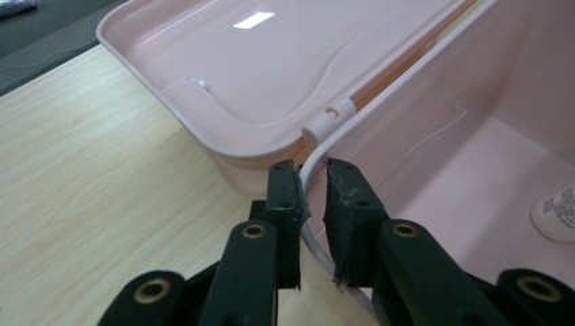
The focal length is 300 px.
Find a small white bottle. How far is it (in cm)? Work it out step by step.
Position in the image: (558, 213)
Endpoints: (552, 194), (552, 239)
Size in pixels = 239 - 194 = 45 px
Physical size ≈ 3.0 cm
Distance = focal length · physical size / size in pixels = 300 · 3.0 / 45 = 20.0 cm
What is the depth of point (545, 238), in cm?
20.0
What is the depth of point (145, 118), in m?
0.27
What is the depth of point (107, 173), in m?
0.25
